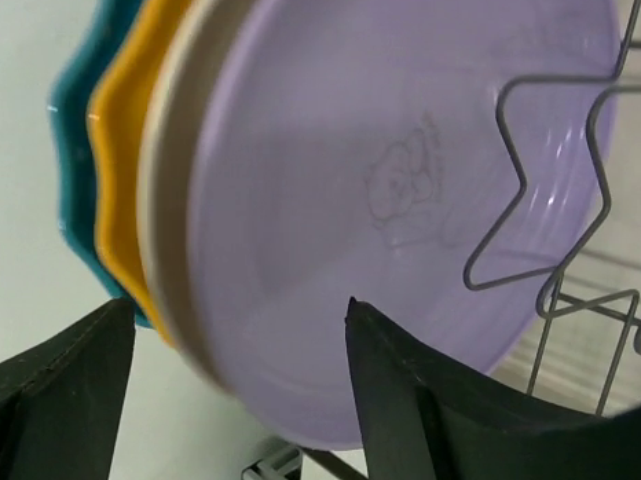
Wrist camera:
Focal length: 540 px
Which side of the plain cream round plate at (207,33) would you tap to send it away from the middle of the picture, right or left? right
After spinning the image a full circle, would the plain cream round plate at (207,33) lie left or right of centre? left
